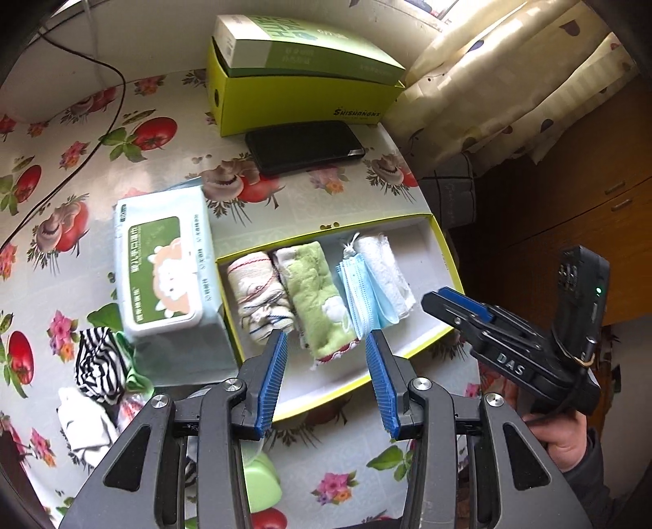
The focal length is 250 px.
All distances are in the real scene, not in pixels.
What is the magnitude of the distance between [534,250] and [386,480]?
0.897m

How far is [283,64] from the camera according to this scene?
20.0 centimetres

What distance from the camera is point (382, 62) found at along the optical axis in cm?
23.7

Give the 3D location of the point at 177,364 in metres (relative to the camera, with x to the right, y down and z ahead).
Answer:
(-0.120, 0.075, 0.171)

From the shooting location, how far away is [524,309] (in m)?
0.754

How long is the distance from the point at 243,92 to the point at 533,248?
98.3cm

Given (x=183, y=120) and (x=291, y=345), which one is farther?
(x=183, y=120)

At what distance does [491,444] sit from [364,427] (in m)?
0.238

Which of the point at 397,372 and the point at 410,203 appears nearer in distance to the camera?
the point at 397,372

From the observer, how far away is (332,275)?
0.883ft

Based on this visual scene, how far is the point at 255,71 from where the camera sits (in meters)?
0.197

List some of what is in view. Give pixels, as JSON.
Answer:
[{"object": "worktop", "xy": [53, 269]}]

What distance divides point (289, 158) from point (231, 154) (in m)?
0.075

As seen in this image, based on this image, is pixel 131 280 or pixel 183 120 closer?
pixel 131 280

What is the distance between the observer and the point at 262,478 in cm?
14.8

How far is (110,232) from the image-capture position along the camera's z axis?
0.654 feet

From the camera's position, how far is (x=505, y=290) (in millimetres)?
827

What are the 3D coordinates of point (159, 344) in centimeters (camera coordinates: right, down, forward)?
(-12.4, 5.3, 15.5)
